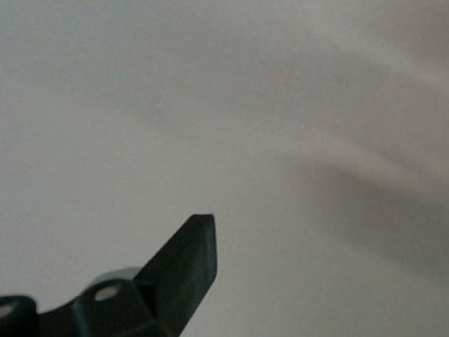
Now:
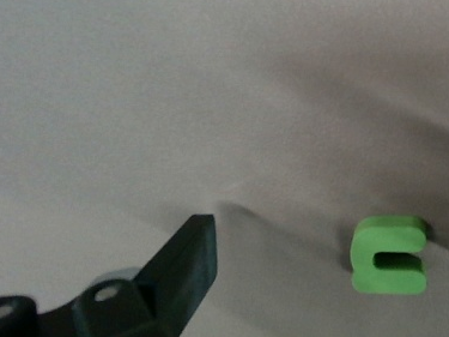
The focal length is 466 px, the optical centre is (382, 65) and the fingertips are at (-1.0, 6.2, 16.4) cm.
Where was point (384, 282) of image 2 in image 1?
out of view
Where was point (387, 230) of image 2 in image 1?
out of view
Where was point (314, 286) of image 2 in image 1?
[443, 192]
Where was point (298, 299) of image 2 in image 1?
[432, 203]
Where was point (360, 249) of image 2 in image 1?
out of view
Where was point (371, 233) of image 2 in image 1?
out of view
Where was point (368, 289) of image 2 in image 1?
out of view
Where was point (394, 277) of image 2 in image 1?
out of view
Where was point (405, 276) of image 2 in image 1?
out of view
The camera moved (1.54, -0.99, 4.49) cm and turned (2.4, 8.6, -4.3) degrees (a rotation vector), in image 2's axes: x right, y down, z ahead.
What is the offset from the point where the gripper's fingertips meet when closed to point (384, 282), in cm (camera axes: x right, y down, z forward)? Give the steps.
Same point in image 1: out of view, so can't triangulate
Depth ≈ 14.9 cm
Right of the camera = (x - centre x) * depth / focal length = (384 - 382) * 14.9 / 466 = 0.1 cm
Down from the camera = (y - centre y) * depth / focal length = (282 - 65) * 14.9 / 466 = 6.9 cm
From the fingertips = (right, down, depth) - fingertips = (0.1, 6.9, 14.9) - (-1.0, 6.2, 16.4) = (1.1, 0.7, -1.5) cm
Between the fingers? yes
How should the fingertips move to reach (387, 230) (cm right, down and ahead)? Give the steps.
Same point in image 1: out of view, so can't triangulate
Depth ≈ 14.7 cm
Right of the camera = (x - centre x) * depth / focal length = (387 - 382) * 14.7 / 466 = 0.2 cm
Down from the camera = (y - centre y) * depth / focal length = (230 - 65) * 14.7 / 466 = 5.2 cm
From the fingertips = (right, down, depth) - fingertips = (0.2, 5.2, 14.7) - (-1.0, 6.2, 16.4) = (1.2, -1.0, -1.7) cm
Between the fingers? maybe
